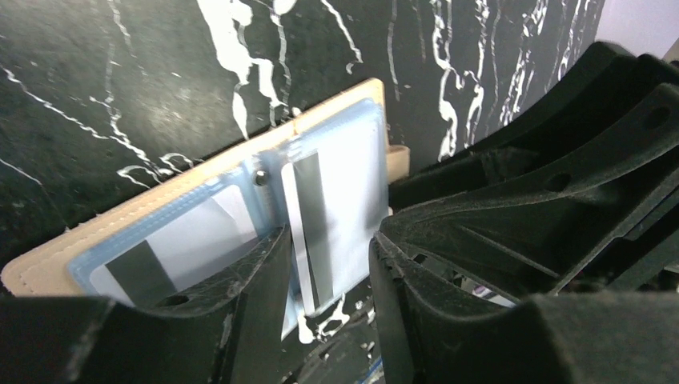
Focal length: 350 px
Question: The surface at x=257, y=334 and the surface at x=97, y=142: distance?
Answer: approximately 7.1 cm

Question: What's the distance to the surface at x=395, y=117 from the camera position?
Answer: approximately 19.6 cm

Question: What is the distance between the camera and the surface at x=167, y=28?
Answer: approximately 10.2 cm

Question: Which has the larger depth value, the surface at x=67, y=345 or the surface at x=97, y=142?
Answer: the surface at x=97, y=142

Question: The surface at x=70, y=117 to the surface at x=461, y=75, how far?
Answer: approximately 22.2 cm

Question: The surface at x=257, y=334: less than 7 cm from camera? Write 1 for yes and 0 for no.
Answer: 0

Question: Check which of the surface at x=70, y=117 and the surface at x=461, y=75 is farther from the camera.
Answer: the surface at x=461, y=75

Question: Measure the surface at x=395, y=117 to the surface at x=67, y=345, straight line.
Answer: approximately 18.4 cm

